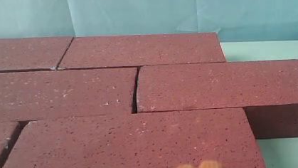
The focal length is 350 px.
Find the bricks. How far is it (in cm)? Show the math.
Location: (132, 144)
Opposite edges: (5, 163), (256, 143)
Apparent size = sqrt((256 - 5)^2 + (163 - 143)^2) = 252 px
True size ≈ 23.6 cm
Distance from the camera = focal length * true size / apparent size = 350 * 23.6 / 252 = 32.8 cm
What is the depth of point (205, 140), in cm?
35.7
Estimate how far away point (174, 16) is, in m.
0.693
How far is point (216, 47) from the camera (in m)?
0.555
